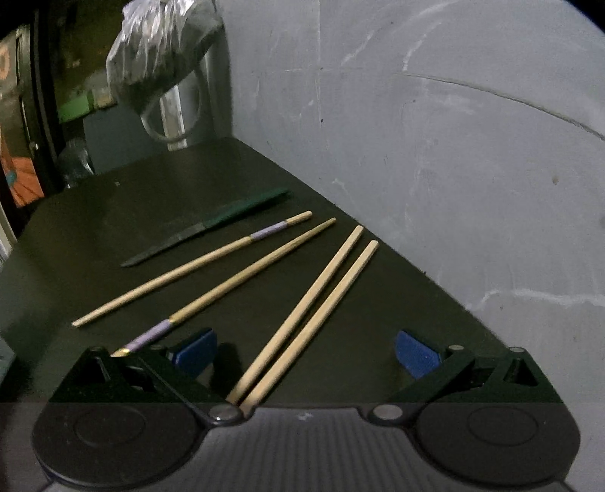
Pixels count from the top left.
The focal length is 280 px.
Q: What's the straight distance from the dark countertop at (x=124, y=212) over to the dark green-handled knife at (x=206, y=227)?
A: 15.4 cm
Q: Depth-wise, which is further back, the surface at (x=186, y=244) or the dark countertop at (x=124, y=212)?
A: the dark countertop at (x=124, y=212)
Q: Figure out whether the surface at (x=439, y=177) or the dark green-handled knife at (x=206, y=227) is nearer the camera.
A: the surface at (x=439, y=177)
